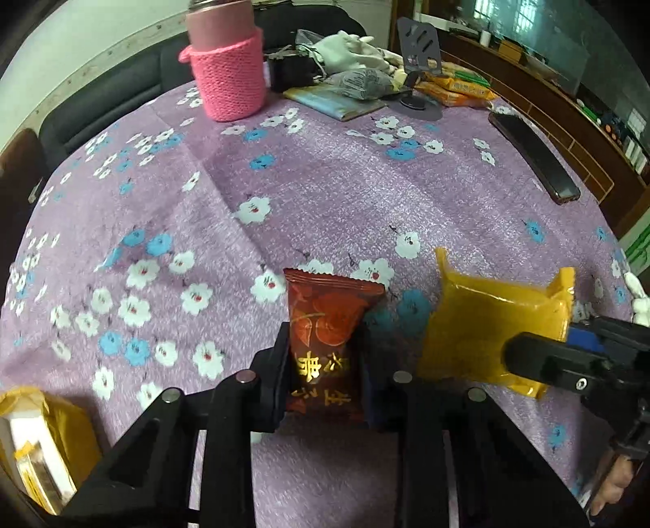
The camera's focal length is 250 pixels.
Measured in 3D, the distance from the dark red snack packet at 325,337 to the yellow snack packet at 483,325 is 67 mm.
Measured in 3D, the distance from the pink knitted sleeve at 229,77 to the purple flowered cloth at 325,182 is 158 mm.
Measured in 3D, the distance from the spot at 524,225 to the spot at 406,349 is 155 mm.
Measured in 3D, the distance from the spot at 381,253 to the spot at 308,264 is 44 mm.
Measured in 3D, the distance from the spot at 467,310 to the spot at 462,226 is 92 mm.
